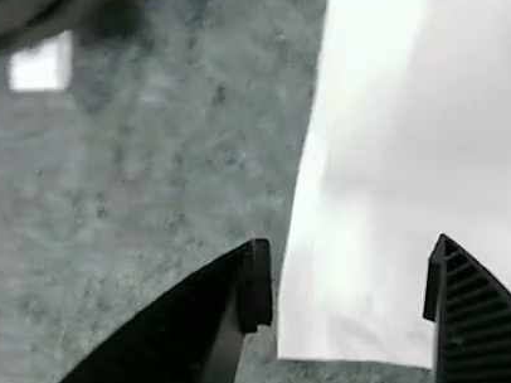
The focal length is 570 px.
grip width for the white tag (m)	0.011
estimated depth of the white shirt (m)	0.152
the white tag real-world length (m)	0.015
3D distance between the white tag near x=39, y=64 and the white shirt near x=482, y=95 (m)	0.109
